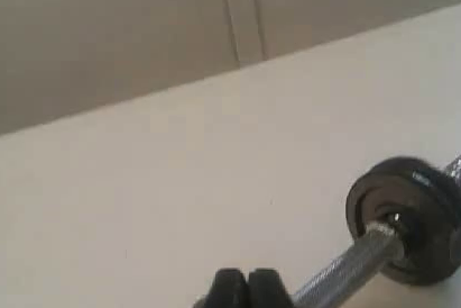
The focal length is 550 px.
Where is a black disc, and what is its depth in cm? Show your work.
Pixel: (403, 192)
Edge pixels: (367, 174), (458, 265)
Apparent size = sqrt((458 - 367)^2 + (265 - 174)^2) = 129 px
Actual size ≈ 8.2 cm
Distance from the camera = focal length * actual size / apparent size = 550 * 8.2 / 129 = 35.0 cm
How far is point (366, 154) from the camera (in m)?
0.545
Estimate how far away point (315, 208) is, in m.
0.481
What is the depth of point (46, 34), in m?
0.894
